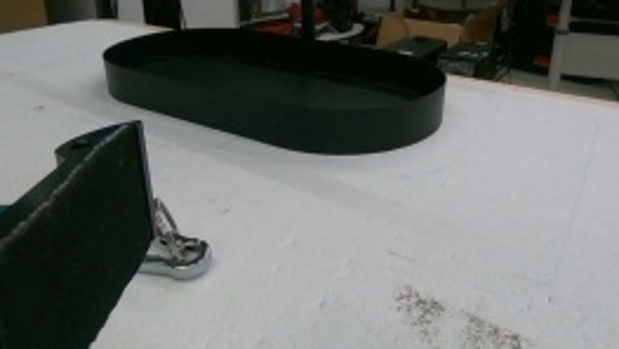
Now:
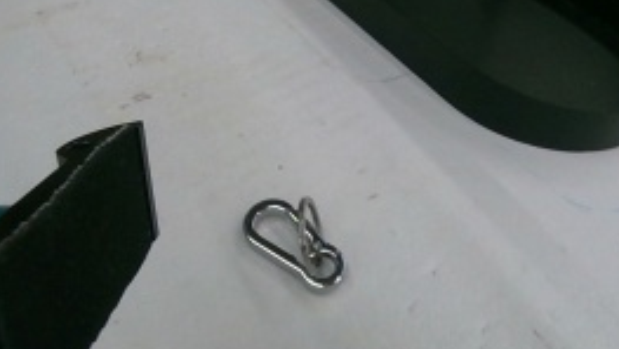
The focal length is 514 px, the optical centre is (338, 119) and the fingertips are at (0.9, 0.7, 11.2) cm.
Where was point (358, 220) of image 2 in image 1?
[216, 228]
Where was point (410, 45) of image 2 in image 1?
[235, 115]
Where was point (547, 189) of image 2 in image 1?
[373, 175]
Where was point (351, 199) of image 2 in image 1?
[206, 217]
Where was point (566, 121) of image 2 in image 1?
[375, 124]
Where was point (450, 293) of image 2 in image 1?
[311, 249]
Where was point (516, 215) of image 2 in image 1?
[354, 194]
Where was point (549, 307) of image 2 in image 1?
[397, 236]
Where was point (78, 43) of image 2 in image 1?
out of view
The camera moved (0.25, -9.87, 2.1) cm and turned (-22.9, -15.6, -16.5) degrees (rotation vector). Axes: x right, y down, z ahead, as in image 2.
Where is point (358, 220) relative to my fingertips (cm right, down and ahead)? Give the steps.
In image 1: (216, 228)
Lens distortion: small
Without the rotation = (216, 228) rotated by (22.9, 15.6, 16.5) degrees = (362, 3)
Shift in y = 3 - 220 = -217 px
Pixels from centre = 3 - 119 = -116 px
Depth = (focal length * move down - pixels from centre * move ahead) / shift = (514 * (-9.87) - (-116) * 2.1) / (-217) = (-5073.18 - (-243.6)) / (-217) = -4829.58 / (-217) = 22.3 cm
Right of the camera = (x - centre x) * depth / focal length = (358 - 338) * 22.3 / 514 = 0.9 cm
Down from the camera = (y - centre y) * depth / focal length = (220 - 119) * 22.3 / 514 = 4.4 cm
Offset = (right, down, depth) - fingertips = (0.9, 4.4, 22.3) - (0.9, 0.7, 11.2) = (0.0, 3.7, 11.1) cm
Would closing now pinch that exact spot? no
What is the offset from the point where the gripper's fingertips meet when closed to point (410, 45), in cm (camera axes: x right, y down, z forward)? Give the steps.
In image 1: (235, 115)
Lens distortion: small
Without the rotation = (235, 115) rotated by (22.9, 15.6, 16.5) degrees = (411, -111)
Shift in y = -111 - 45 = -156 px
Pixels from centre = -111 - 119 = -230 px
Depth = (focal length * move down - pixels from centre * move ahead) / shift = (514 * (-9.87) - (-230) * 2.1) / (-156) = (-5073.18 - (-483)) / (-156) = -4590.18 / (-156) = 29.4 cm
Right of the camera = (x - centre x) * depth / focal length = (410 - 338) * 29.4 / 514 = 4.1 cm
Down from the camera = (y - centre y) * depth / focal length = (45 - 119) * 29.4 / 514 = -4.2 cm
Offset = (right, down, depth) - fingertips = (4.1, -4.2, 29.4) - (0.9, 0.7, 11.2) = (3.2, -4.9, 18.2) cm
Would closing now pinch that exact spot? no
